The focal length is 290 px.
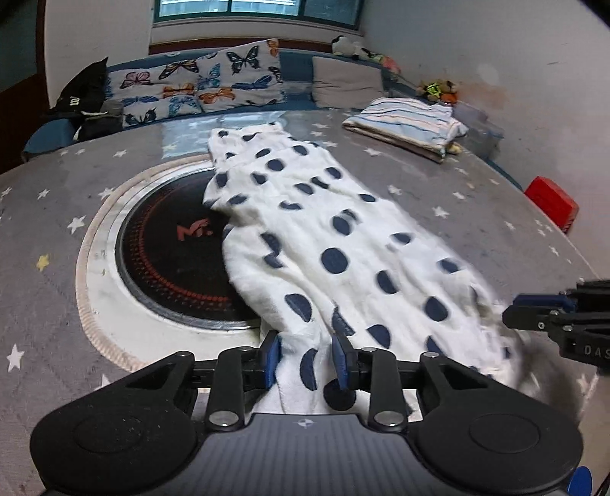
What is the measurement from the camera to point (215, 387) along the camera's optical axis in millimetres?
74

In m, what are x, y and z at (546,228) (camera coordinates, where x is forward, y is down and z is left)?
(0.381, -0.073, -0.438)

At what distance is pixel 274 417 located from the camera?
0.201 ft

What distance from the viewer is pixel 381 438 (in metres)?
0.05

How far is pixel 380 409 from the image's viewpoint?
6.5 centimetres

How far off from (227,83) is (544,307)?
1856 millimetres

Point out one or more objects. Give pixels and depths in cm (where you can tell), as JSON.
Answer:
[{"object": "white navy-dotted garment", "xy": [305, 228], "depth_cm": 21.3}, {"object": "grey star-patterned bench", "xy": [56, 267]}]

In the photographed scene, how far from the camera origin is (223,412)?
6.3 cm

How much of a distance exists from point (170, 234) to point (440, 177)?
0.40 meters

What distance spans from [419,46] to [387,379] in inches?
104.11

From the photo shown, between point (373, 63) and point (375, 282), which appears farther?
point (373, 63)

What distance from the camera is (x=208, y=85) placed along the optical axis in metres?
1.39

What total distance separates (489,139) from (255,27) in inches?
80.13

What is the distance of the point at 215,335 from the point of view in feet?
0.57

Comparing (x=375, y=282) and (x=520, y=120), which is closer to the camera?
(x=375, y=282)

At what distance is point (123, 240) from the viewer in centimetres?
21.8

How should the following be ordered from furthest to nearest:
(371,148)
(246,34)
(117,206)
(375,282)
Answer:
1. (246,34)
2. (371,148)
3. (117,206)
4. (375,282)

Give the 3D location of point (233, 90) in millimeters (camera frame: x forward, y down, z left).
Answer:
(1448, -1083, 458)
